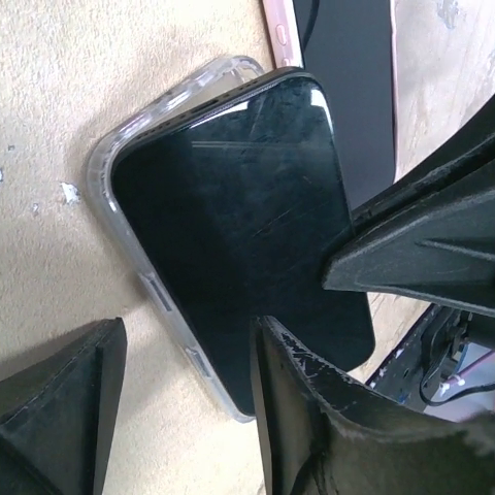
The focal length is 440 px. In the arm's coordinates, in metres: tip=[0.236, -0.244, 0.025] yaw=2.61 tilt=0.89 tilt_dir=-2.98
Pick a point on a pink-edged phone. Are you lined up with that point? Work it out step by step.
Pink-edged phone: at (283, 21)
Spot straight below the gripper: (158, 310)
Gap right in the picture ≈ 0.052 m
Gap up in the picture ≈ 0.100 m
Picture right, in the arm's axes = (cos(yaw), sin(yaw)) = (cos(2.61), sin(2.61)) = (-0.862, 0.507)
Picture up, in the arm's axes = (-sin(yaw), cos(yaw)) = (-0.507, -0.862)
Move = gap right × picture right + gap up × picture up = 0.052 × (-0.862, 0.507) + 0.100 × (-0.507, -0.862) = (-0.096, -0.060) m
New position = tip + move = (0.236, -0.244) + (-0.096, -0.060) = (0.140, -0.304) m
Distance to move = √((-0.096)² + (-0.060)²) = 0.113 m
Lined up (within 0.02 m)? 0.113 ≥ 0.02, so no
